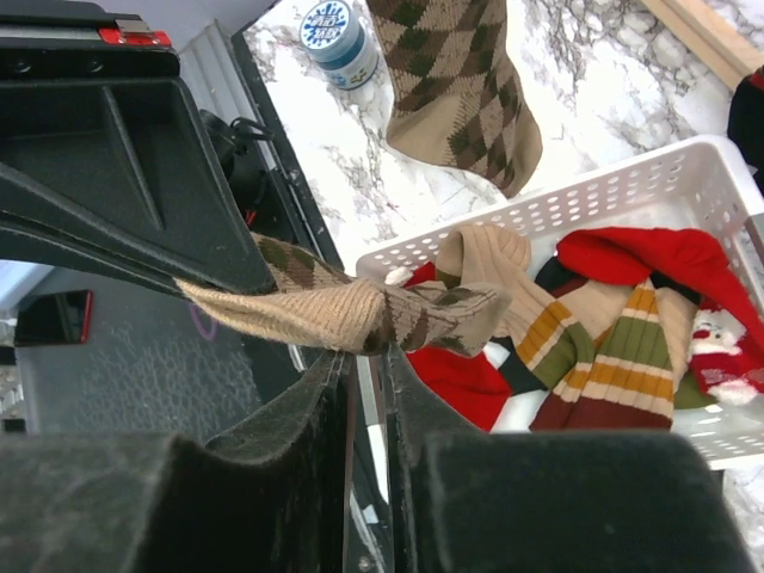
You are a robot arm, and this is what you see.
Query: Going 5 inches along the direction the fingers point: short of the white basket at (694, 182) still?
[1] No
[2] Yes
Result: 2
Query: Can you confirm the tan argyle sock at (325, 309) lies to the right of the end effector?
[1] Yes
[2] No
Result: 2
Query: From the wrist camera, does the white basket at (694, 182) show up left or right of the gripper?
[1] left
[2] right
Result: 2
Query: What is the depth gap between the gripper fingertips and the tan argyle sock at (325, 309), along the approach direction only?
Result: 0.007 meters
